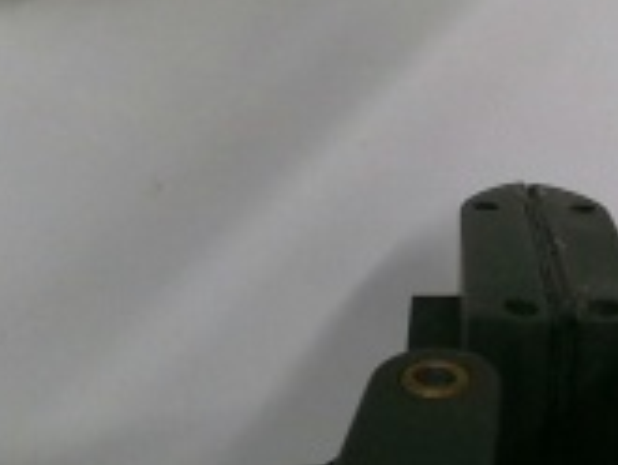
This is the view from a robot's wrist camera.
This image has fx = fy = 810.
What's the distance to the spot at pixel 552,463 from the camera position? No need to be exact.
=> About 3 inches
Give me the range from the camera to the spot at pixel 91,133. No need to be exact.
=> About 5 inches
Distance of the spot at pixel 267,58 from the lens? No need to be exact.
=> About 5 inches
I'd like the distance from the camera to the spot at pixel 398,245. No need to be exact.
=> About 4 inches
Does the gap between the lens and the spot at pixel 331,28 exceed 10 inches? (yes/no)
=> No
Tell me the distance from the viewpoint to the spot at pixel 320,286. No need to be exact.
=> About 4 inches
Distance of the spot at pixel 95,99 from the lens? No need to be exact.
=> About 5 inches
